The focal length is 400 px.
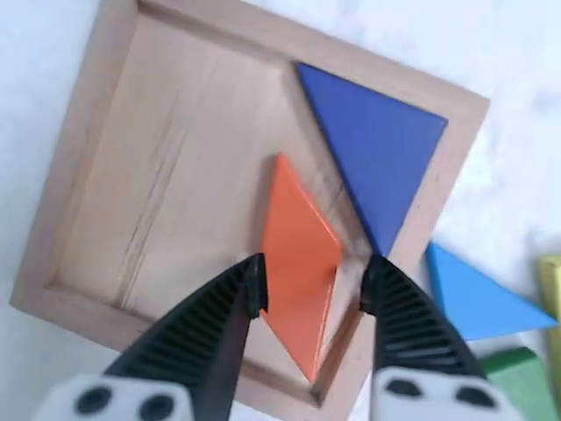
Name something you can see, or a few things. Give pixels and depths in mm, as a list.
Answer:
- orange parallelogram [299,237]: 133 mm
- square wooden tray [72,167]: 139 mm
- dark blue triangle [373,150]: 129 mm
- light blue triangle [472,294]: 132 mm

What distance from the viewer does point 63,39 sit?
13.6cm

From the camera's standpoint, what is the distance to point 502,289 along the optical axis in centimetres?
13.1

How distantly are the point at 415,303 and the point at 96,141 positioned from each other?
11.3 cm

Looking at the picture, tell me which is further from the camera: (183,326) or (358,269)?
(358,269)

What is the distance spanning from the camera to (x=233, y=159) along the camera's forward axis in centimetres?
13.6

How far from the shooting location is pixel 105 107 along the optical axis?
0.447 feet

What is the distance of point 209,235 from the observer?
5.51 inches

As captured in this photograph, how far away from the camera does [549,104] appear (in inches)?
4.97

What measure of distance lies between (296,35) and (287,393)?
0.122 m

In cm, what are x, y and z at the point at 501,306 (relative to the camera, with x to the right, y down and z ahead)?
(7.4, 3.4, 13.2)

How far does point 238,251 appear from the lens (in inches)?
5.50

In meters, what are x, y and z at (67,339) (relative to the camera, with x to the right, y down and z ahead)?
(-0.078, 0.051, 0.150)

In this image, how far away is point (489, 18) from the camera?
126mm

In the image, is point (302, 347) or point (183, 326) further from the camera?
point (302, 347)

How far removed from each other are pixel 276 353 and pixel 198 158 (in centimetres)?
7.4

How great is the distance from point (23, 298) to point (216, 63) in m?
0.110
